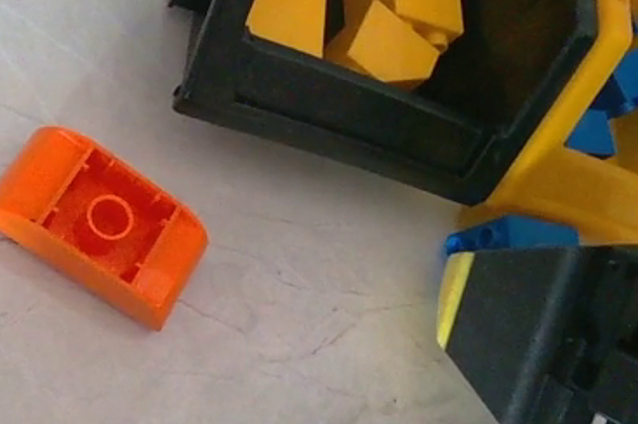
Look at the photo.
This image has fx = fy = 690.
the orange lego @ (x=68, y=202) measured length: 5.8 centimetres
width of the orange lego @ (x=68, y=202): 3.5 centimetres
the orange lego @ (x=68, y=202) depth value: 19.1 centimetres
